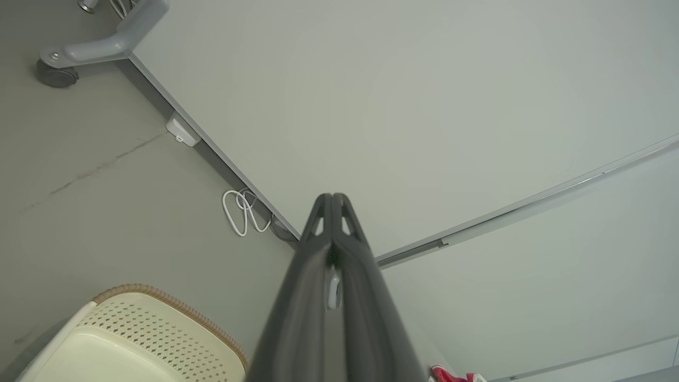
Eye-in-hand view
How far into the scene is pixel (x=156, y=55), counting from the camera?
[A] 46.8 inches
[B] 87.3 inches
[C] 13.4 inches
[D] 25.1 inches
D
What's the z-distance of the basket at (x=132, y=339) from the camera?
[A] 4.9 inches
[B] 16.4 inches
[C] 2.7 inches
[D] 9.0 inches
B
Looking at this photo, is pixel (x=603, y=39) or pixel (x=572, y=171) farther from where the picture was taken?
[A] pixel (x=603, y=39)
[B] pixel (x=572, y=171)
B
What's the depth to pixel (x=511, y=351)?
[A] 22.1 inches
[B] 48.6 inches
B
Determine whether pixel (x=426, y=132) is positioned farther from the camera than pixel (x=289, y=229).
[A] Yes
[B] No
B
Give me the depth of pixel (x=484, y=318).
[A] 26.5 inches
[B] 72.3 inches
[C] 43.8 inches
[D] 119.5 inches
C
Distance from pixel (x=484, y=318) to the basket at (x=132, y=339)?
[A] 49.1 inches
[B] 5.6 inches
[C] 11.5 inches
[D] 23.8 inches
A
